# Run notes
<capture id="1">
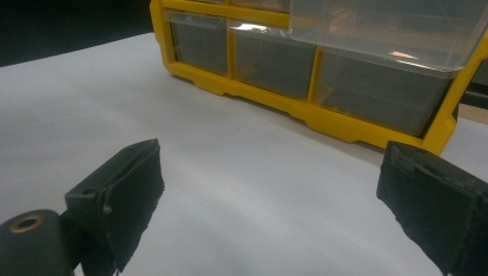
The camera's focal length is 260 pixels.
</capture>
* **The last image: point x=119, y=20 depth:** 60.2 centimeters
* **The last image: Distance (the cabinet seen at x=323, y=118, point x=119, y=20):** 55.7 centimeters
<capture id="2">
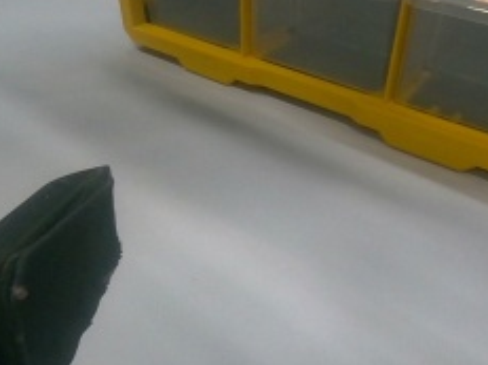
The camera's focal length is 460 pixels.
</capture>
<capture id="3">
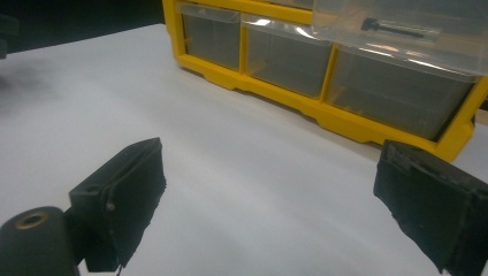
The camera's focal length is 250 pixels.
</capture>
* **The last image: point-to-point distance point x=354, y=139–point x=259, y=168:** 11.8 centimeters
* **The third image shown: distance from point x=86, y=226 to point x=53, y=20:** 59.1 centimeters
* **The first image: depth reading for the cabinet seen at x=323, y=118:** 29.0 centimeters
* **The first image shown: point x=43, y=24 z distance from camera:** 49.2 centimeters
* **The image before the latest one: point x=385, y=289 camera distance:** 21.2 centimeters
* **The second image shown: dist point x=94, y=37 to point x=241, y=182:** 28.0 centimeters
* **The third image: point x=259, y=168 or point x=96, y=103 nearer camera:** Point x=259, y=168
